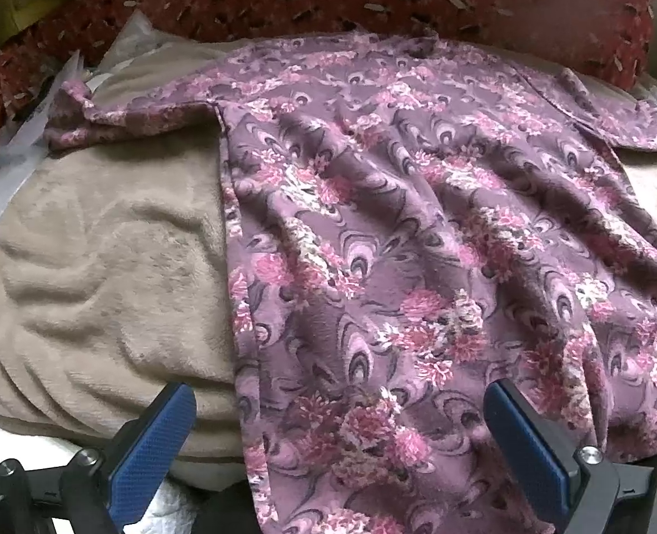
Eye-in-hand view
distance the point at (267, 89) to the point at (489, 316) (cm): 29
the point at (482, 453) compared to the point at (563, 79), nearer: point at (482, 453)
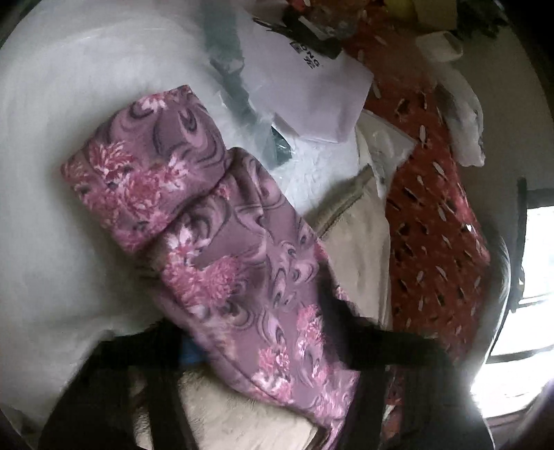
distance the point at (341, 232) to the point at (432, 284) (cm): 34
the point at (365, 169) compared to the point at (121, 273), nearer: point at (121, 273)
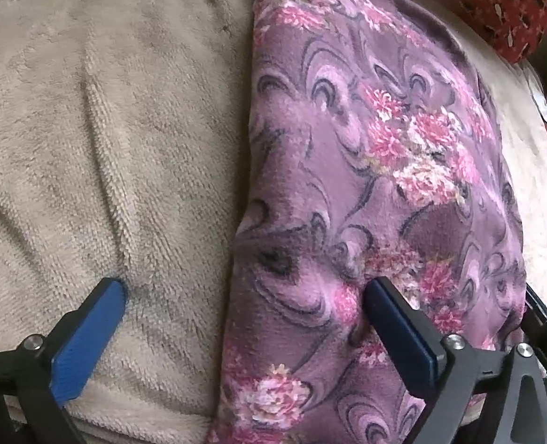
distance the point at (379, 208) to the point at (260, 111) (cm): 6
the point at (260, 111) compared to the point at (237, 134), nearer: point at (260, 111)
